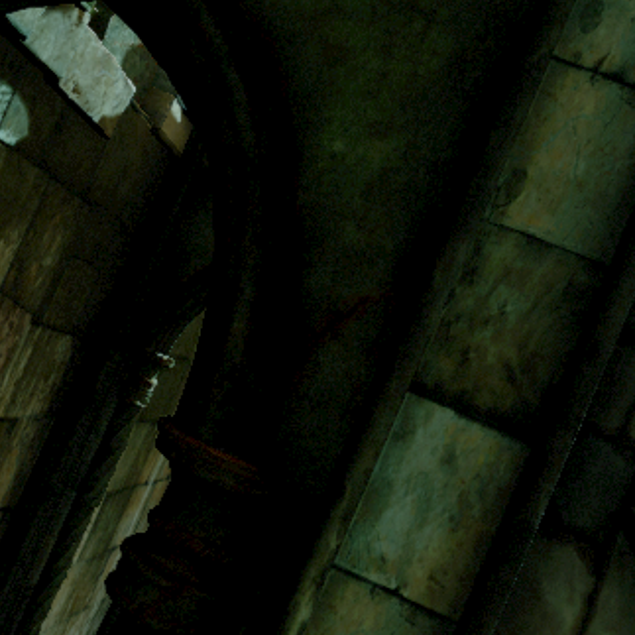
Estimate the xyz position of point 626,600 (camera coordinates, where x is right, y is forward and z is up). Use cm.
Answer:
(79, 149, -73)

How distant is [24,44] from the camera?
404cm

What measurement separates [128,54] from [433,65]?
4.20 meters

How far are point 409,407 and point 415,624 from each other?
551 mm

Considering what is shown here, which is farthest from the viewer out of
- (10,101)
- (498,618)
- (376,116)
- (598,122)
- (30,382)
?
(30,382)

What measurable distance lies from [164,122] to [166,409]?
396cm

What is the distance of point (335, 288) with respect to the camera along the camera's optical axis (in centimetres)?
175

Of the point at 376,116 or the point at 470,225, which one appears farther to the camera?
the point at 376,116

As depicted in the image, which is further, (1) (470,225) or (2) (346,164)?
(2) (346,164)

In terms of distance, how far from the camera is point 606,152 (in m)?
1.66

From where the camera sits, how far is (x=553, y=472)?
1.50 m

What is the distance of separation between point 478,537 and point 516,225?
2.68ft

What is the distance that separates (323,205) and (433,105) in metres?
0.41

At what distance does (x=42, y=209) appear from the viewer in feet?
15.9

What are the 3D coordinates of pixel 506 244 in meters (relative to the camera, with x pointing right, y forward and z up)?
(0.50, 1.65, 0.18)

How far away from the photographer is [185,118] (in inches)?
242

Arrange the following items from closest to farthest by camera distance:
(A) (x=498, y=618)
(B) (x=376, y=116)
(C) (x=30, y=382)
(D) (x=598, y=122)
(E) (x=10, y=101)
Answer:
(A) (x=498, y=618) → (D) (x=598, y=122) → (B) (x=376, y=116) → (E) (x=10, y=101) → (C) (x=30, y=382)

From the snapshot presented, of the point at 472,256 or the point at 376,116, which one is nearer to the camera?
the point at 472,256

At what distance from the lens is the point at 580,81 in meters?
1.70

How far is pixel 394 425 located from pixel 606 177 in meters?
0.85

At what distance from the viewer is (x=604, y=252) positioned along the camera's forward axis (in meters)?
1.61

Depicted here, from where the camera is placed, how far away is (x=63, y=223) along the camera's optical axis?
5.14 m

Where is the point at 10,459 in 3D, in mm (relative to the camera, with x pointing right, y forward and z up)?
(-2642, 5549, -1260)
